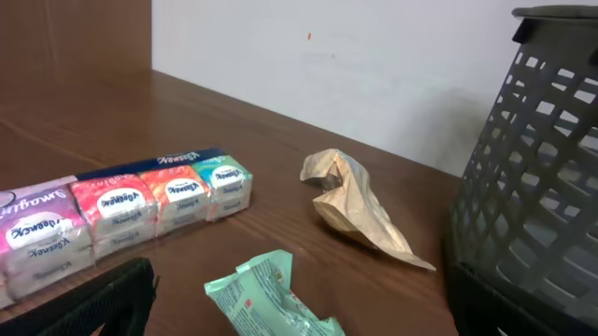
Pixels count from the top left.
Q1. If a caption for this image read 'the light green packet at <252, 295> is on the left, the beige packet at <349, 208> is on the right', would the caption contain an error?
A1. no

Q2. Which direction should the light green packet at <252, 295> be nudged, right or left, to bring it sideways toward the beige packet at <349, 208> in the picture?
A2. right

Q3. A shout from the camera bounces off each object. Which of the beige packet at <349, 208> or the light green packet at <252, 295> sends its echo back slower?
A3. the beige packet

